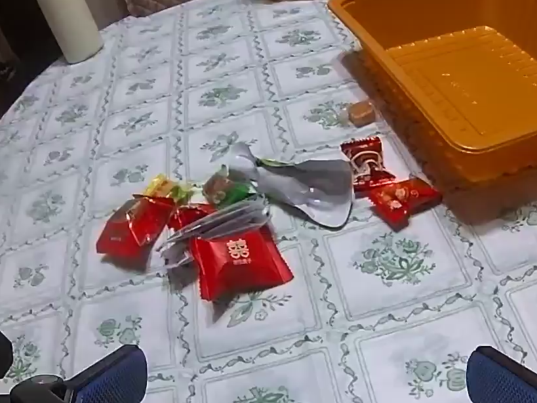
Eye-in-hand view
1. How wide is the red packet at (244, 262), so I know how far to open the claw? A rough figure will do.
4 centimetres
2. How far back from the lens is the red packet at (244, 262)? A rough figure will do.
32 centimetres
